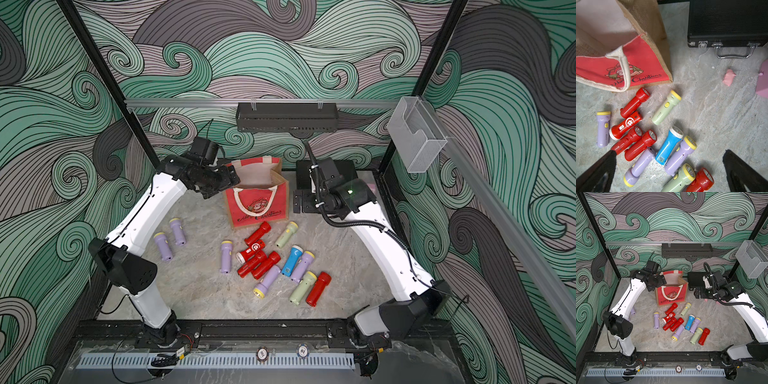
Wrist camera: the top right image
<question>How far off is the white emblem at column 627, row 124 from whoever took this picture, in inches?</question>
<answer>14.7 inches.</answer>
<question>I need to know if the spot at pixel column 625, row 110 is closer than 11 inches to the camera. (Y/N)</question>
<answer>N</answer>
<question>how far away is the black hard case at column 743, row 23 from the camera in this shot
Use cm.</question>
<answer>Approximately 32.7 centimeters.</answer>
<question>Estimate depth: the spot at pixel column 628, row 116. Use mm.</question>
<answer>It's about 389 millimeters away.</answer>
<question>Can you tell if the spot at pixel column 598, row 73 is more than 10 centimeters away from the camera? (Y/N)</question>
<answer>Y</answer>
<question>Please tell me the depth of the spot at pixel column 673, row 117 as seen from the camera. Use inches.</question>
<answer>Its depth is about 15.0 inches.</answer>
